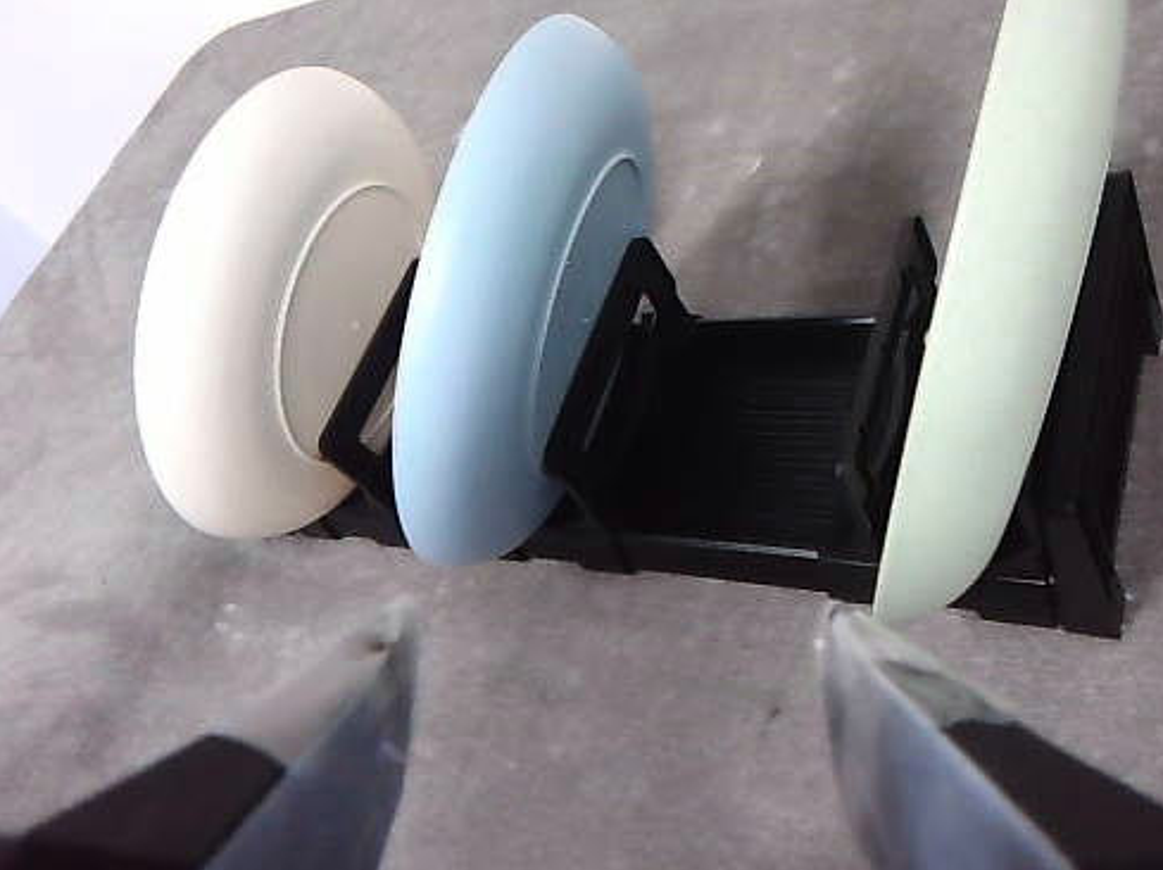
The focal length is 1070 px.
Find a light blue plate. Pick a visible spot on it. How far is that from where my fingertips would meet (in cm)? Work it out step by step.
Where the fingertips would meet: pixel (622, 636), depth ≈ 13.4 cm
Light blue plate: pixel (543, 200), depth ≈ 31.1 cm
Forward = object depth − fingertip depth = 31.1 − 13.4 = 17.7 cm
Right of the fingertips ≈ -2.3 cm
Down from the fingertips ≈ -9.3 cm
Straight-line distance = √(forward² + right² + down²) = √(17.7² + (-2.3)² + (-9.3)²) = 20.1 cm
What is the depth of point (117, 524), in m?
0.627
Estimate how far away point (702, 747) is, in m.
0.373
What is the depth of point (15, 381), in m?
0.795
